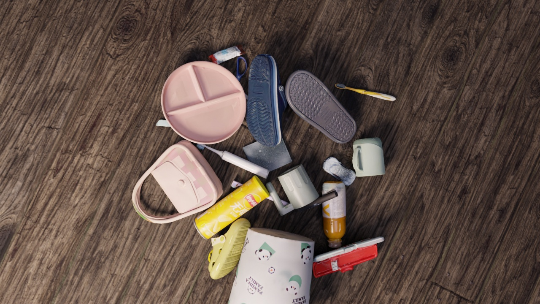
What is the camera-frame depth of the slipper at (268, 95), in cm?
107.9
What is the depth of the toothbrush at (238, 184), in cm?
111.7
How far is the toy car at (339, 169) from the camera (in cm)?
113.5
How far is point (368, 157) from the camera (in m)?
1.07
